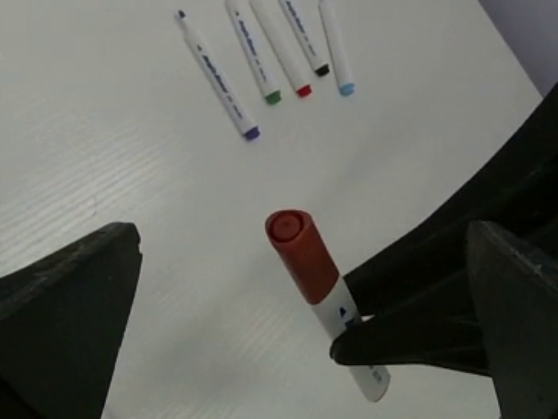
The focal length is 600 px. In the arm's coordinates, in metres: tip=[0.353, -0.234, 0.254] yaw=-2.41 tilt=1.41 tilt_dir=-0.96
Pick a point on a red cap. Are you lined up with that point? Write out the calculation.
Red cap: at (292, 229)
Going straight down, the gripper lands at: (301, 230)
Error right in the image ~ -0.003 m
Error up in the image ~ -0.002 m
Image right, in the arm's axes = (cos(yaw), sin(yaw)) = (cos(-2.41), sin(-2.41)) = (-0.744, -0.668)
Image up, in the arm's axes = (-sin(yaw), cos(yaw)) = (0.668, -0.744)
Move = error right * image right + error up * image up = -0.003 * (-0.744, -0.668) + (-0.002) * (0.668, -0.744) = (0.001, 0.003) m
New position = tip + move = (0.353, -0.234) + (0.001, 0.003) = (0.354, -0.231) m
Distance to move = sqrt(0.001**2 + 0.003**2) = 0.003 m
Lined up (within 0.02 m)? 0.003 < 0.02, so yes
